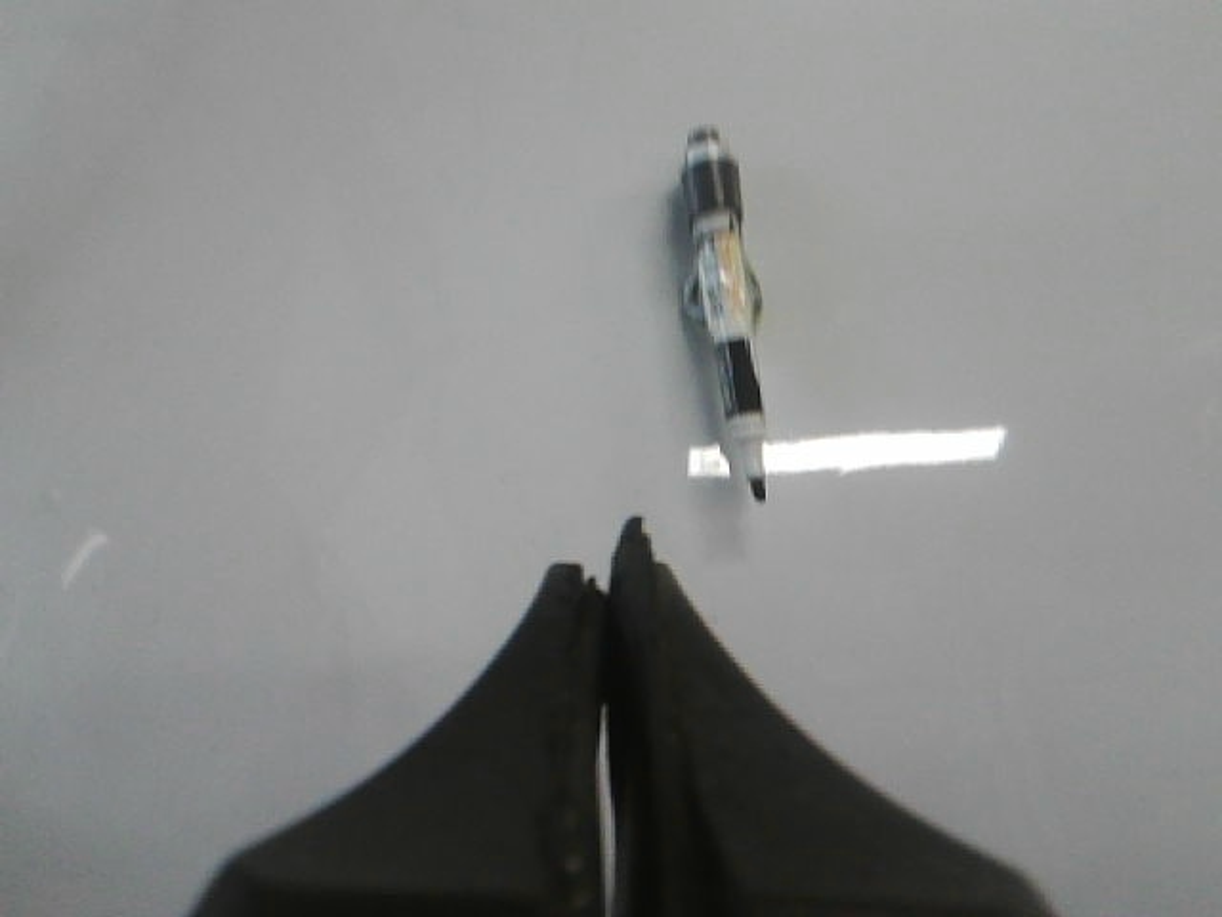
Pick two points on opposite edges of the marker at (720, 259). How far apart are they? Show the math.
True span ≈ 11.6 cm
Opposite edges: (717, 130), (726, 432)
Span in pixels = sqrt((726 - 717)^2 + (432 - 130)^2) = 302 px
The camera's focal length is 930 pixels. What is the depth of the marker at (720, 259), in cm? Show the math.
Distance from the camera = focal length * true span / span in pixels = 930 * 11.6 / 302 = 35.7 cm
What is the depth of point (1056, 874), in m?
0.339
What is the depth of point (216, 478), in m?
0.368
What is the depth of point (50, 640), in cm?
36.0
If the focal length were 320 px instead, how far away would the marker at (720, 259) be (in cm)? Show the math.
Distance from the camera = focal length * true span / span in pixels = 320 * 11.6 / 302 = 12.3 cm
